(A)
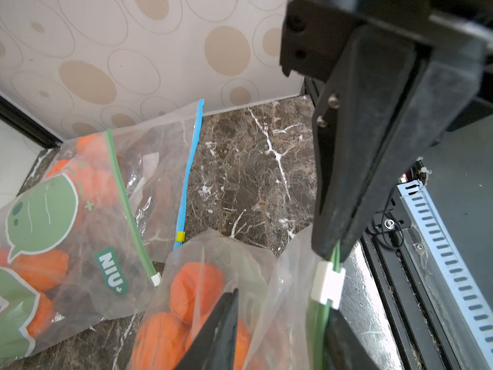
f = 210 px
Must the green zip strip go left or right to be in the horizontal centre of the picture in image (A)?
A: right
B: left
A
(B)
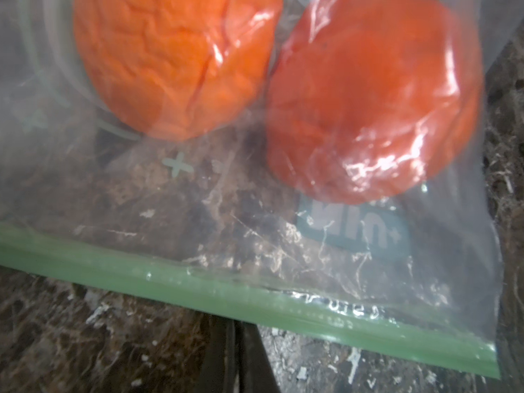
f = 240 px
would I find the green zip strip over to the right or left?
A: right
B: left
B
